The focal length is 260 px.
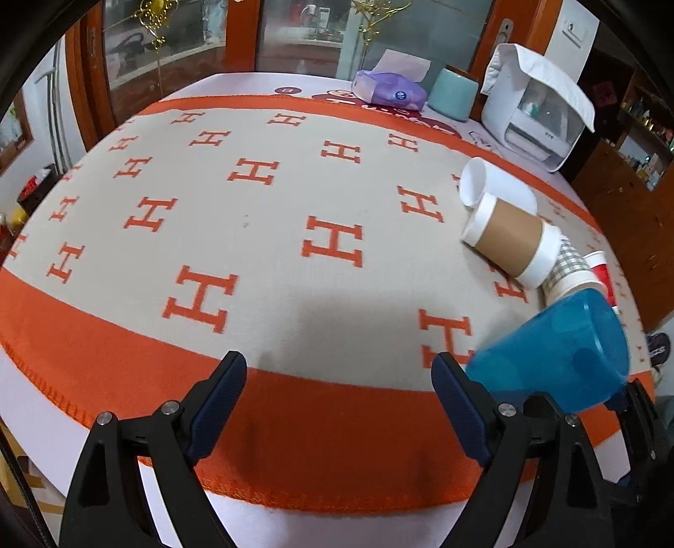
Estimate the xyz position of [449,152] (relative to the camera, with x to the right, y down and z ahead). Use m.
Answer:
(0.181, -0.212, 0.344)

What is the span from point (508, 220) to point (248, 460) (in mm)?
251

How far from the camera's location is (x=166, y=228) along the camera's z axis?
0.585 ft

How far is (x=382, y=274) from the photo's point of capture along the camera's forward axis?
0.617ft

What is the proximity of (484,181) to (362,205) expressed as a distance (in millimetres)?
134

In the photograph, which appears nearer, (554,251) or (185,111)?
(554,251)

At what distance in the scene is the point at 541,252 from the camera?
16.3 centimetres

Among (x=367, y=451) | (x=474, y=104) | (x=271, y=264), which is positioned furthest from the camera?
(x=474, y=104)

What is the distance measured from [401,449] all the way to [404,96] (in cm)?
56.3

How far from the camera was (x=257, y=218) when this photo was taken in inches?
7.80

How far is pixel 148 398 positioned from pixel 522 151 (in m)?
0.799

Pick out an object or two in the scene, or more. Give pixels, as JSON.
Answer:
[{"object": "blue cup", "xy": [556, 358]}]

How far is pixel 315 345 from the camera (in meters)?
0.151

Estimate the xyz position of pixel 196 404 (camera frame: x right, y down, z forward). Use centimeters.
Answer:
(-4.7, 4.0, 7.2)

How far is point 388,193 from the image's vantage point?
0.244 metres

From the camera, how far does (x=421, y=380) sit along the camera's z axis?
0.148 m

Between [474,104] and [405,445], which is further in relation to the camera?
[474,104]

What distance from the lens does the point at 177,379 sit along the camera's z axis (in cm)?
12.3
